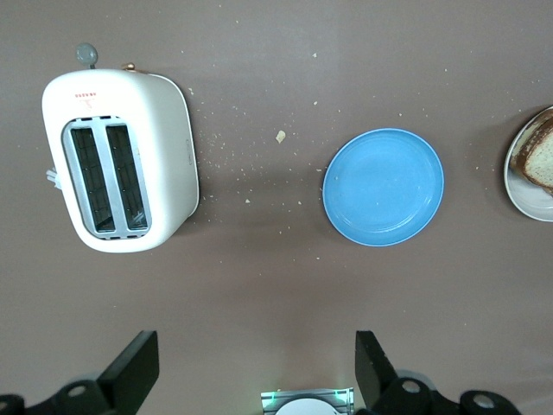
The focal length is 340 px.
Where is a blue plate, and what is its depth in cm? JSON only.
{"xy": [383, 186], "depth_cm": 56.3}
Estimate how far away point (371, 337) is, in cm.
14.0
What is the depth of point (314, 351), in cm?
67.2
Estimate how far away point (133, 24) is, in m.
0.492
